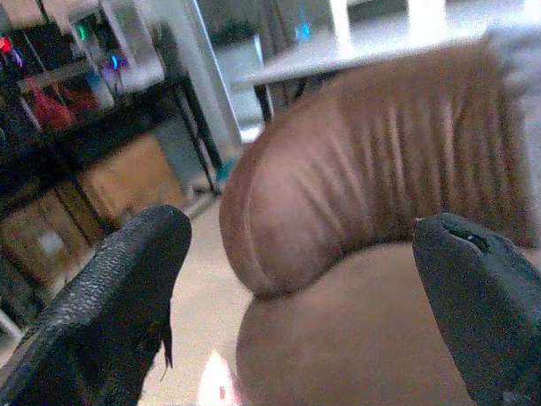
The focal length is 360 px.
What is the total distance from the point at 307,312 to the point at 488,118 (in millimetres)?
494

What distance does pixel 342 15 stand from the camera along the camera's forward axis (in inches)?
57.42

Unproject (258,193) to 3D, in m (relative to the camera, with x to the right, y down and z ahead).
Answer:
(-0.024, -0.018, 0.717)

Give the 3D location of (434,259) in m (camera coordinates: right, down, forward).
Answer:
(0.041, 0.014, 0.090)

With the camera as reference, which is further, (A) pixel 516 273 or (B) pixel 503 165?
(B) pixel 503 165

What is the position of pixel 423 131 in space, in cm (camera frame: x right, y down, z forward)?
(30.6, -14.3, 72.0)

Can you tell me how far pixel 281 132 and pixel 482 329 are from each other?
72.4 cm

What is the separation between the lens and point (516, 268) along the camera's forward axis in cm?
6.8

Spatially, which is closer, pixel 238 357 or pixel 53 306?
pixel 53 306

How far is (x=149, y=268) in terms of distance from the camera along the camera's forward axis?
0.075 meters

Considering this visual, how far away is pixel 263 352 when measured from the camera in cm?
66.3

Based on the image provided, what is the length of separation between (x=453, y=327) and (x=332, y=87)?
787 mm

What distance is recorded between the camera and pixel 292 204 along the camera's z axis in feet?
2.419

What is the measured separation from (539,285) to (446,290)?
0.021 meters

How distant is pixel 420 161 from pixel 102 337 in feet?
2.473

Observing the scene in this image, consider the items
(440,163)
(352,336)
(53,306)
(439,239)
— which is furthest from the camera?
(440,163)

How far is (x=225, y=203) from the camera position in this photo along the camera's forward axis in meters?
0.739

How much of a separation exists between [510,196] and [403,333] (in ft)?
1.090

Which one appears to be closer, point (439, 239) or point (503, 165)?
point (439, 239)

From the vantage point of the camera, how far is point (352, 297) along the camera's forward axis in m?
0.691

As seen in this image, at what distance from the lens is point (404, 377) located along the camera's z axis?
522mm

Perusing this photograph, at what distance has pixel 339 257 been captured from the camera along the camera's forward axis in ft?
2.689

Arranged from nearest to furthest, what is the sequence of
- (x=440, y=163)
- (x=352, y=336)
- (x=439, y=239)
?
(x=439, y=239) < (x=352, y=336) < (x=440, y=163)
